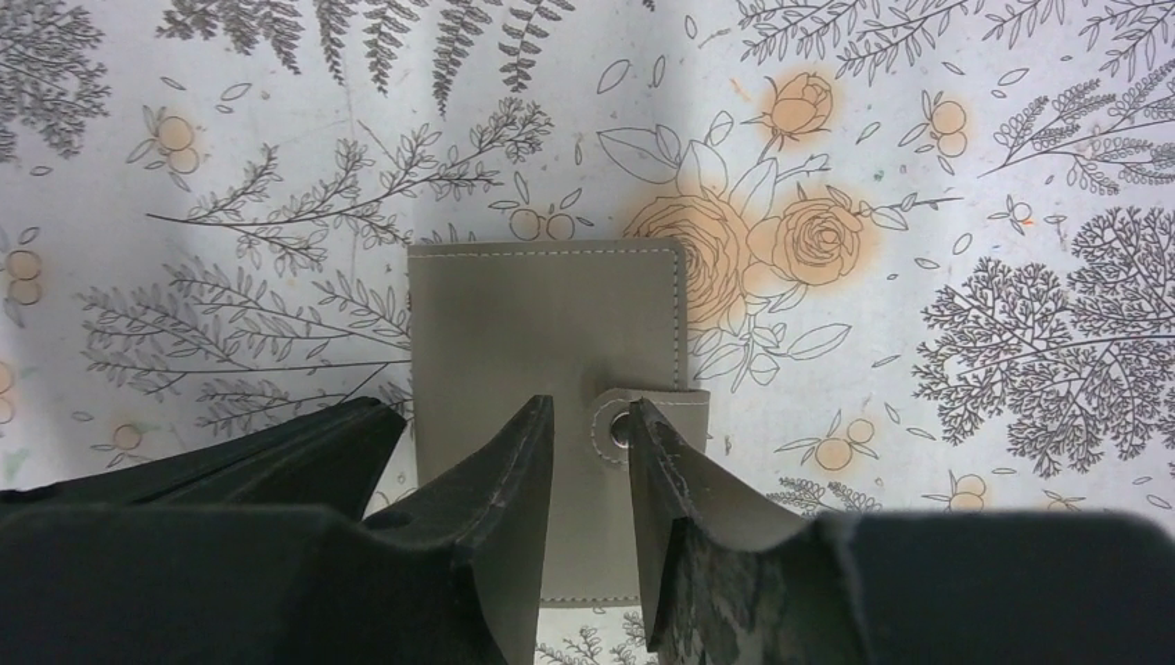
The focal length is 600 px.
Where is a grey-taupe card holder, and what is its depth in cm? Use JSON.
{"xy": [550, 320], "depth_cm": 17.4}
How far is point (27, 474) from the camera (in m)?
0.185
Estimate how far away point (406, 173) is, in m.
0.175
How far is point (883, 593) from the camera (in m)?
0.030
